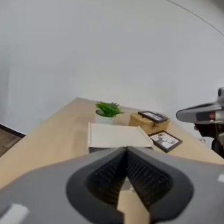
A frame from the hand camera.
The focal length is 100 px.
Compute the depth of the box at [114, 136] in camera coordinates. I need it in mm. Maybe 396 millimeters.
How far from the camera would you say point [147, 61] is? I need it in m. 0.967 meters from the camera.
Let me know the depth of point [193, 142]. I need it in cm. 57.8 centimeters, roughly.
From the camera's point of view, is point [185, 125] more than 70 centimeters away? Yes
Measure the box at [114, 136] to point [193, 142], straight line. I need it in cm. 56.9 centimeters or so.
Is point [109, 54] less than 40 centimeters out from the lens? No
